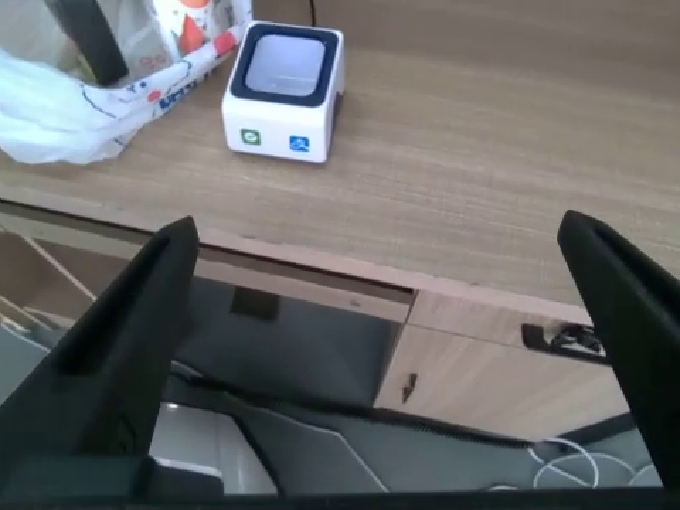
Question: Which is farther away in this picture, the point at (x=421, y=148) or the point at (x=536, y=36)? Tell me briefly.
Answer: That's the point at (x=536, y=36).

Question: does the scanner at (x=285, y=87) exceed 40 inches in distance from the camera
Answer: No.

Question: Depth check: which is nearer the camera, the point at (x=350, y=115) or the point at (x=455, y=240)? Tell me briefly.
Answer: The point at (x=455, y=240) is closer to the camera.

